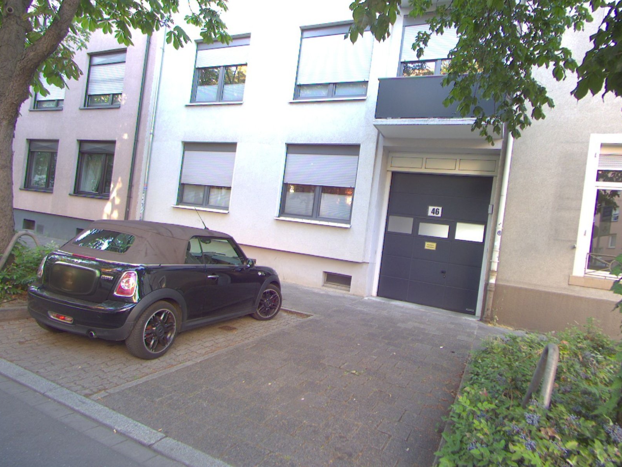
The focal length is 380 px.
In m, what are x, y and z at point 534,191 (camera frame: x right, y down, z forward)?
(4.48, -0.81, 7.52)

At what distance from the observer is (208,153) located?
11.5m

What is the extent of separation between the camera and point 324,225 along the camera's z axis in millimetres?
9473

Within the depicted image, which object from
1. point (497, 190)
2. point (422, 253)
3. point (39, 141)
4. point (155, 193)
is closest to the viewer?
point (497, 190)

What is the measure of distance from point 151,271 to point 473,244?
6.99 m

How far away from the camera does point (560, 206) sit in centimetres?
728

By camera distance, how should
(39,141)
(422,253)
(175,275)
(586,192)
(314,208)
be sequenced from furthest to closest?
(39,141), (314,208), (422,253), (586,192), (175,275)

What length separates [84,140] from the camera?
46.4 ft

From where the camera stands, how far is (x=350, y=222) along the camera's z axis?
936 centimetres

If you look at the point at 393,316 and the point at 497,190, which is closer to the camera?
the point at 393,316

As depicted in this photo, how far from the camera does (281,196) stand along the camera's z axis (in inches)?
403

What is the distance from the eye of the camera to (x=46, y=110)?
15525 millimetres

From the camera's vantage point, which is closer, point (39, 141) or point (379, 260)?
point (379, 260)

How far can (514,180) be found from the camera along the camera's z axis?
772cm

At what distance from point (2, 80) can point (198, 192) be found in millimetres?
6590

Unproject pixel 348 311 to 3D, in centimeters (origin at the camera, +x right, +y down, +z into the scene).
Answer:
(74, 148, 748)

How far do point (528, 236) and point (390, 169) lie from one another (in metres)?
3.43

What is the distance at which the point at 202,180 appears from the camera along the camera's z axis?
11.6 m

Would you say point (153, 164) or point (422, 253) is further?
point (153, 164)

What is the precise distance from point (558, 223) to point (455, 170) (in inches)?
93.5

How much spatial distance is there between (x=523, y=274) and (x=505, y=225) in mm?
1013

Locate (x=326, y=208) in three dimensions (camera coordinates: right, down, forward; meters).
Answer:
(0.41, -0.60, 9.78)

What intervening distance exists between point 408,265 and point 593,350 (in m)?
4.68
